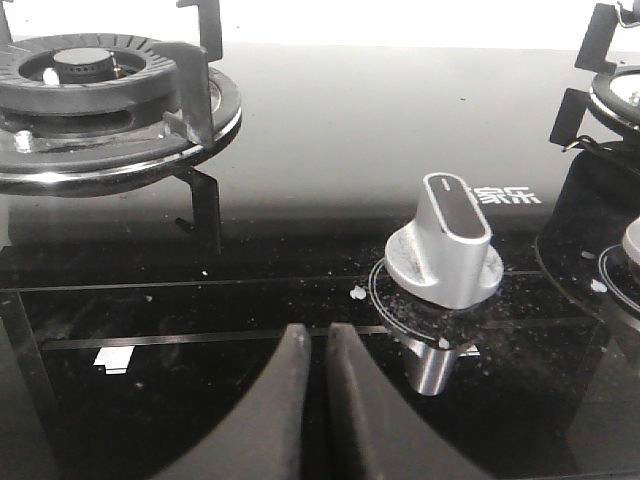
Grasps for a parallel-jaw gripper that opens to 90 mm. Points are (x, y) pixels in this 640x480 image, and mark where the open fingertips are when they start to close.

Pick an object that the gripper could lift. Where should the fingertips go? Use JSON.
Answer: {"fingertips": [[355, 253], [531, 294]]}

